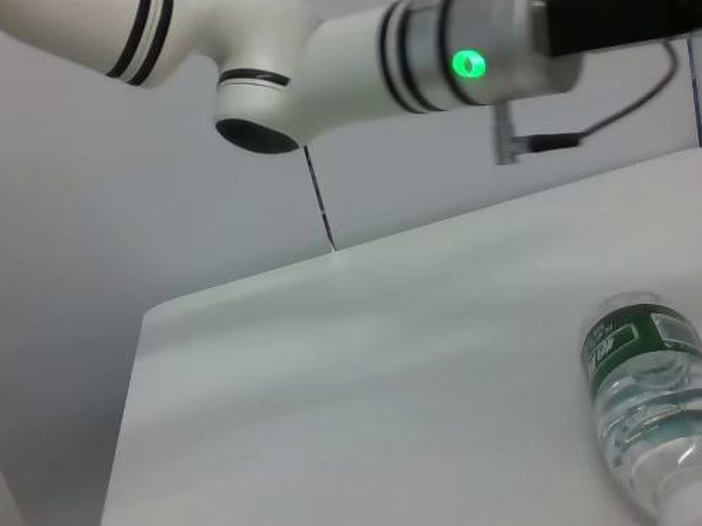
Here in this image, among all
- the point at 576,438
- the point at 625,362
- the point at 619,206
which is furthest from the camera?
the point at 619,206

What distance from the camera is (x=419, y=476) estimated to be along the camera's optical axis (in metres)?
0.437

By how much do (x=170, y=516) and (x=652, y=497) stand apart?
0.254 m

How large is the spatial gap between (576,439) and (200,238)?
49.9 centimetres

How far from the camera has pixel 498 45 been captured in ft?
1.376

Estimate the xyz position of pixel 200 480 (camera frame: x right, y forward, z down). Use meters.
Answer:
(-0.086, 0.488, 0.124)

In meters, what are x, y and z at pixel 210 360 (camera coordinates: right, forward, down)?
(-0.108, 0.657, 0.075)

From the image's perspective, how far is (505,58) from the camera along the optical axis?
1.380 ft

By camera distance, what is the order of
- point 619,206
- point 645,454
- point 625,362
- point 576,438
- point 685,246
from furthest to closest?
point 619,206, point 685,246, point 576,438, point 625,362, point 645,454

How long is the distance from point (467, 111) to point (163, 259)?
0.333m

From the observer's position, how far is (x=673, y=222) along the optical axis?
27.35 inches

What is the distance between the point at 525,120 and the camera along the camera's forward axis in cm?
85.3

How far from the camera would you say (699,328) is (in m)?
0.513

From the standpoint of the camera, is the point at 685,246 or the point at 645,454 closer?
the point at 645,454

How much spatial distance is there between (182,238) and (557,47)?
507 millimetres

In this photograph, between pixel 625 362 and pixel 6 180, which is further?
pixel 6 180

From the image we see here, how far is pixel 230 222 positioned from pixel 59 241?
0.161 metres

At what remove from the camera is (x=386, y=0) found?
801 millimetres

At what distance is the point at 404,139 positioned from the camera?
2.764ft

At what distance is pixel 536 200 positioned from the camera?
0.848 m

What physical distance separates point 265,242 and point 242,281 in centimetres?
4.8

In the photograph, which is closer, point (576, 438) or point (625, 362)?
point (625, 362)

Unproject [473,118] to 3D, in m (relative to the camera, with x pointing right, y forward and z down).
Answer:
(0.121, 0.845, -0.143)
